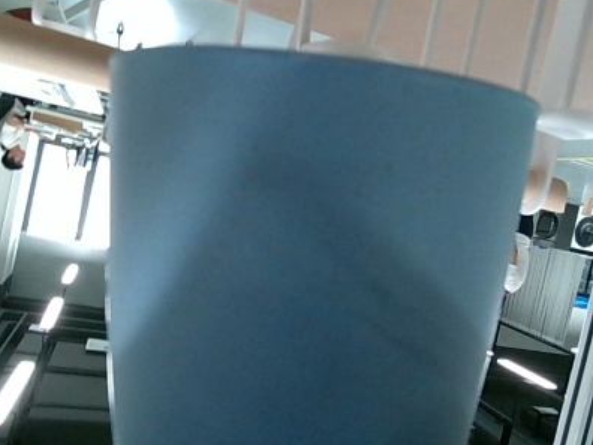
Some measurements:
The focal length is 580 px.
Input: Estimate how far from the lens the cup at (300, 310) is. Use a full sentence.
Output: The cup at (300, 310) lies at roughly 89 millimetres from the camera.
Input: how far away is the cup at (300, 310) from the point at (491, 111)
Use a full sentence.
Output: The point at (491, 111) and the cup at (300, 310) are 43 millimetres apart.
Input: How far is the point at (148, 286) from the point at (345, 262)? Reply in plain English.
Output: Straight-line distance, the point at (148, 286) to the point at (345, 262): 34 millimetres.
